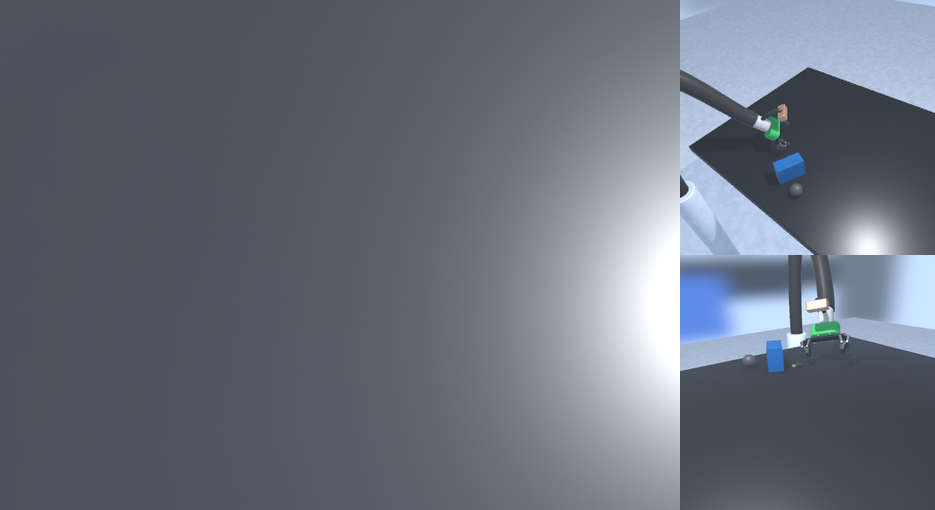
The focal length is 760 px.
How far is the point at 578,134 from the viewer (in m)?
0.181

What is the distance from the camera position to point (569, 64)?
191 millimetres

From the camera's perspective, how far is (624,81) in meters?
0.184

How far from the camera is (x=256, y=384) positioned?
18.2 cm

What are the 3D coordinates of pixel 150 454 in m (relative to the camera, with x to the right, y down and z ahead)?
(-0.041, 0.045, 0.183)

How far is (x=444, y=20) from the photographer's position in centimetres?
21.0

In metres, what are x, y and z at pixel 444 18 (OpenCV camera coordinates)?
(0.030, -0.064, 0.211)

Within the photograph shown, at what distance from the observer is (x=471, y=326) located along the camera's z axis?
0.556ft

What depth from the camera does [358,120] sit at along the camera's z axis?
0.672 ft

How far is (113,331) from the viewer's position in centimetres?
20.1

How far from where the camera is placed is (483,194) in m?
0.183
